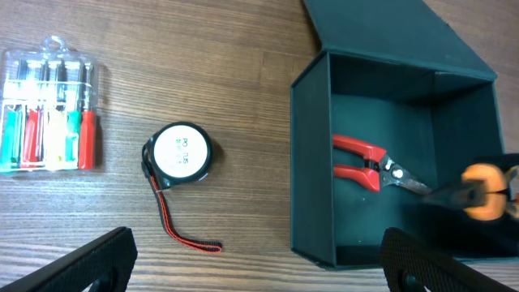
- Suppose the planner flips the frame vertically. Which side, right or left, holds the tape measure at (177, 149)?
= left
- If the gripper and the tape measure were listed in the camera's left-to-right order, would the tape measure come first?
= yes
